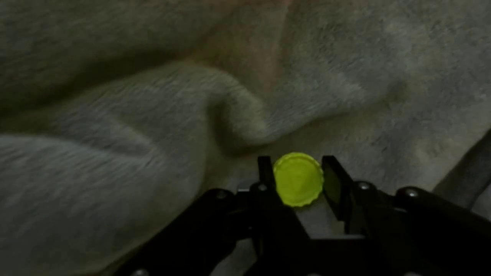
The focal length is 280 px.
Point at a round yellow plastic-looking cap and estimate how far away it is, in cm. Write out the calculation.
Pixel: (299, 174)
Endpoints: (295, 152), (303, 205)
Apparent size = √((303 − 295)² + (205 − 152)²) = 54 px
Actual size ≈ 3.0 cm
Distance = focal length × actual size ÷ apparent size = 280 × 3.0 ÷ 54 = 15.6 cm
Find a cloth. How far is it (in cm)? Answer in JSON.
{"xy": [161, 89], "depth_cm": 12.7}
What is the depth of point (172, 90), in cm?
12.9
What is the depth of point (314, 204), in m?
0.167
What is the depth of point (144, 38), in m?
0.115
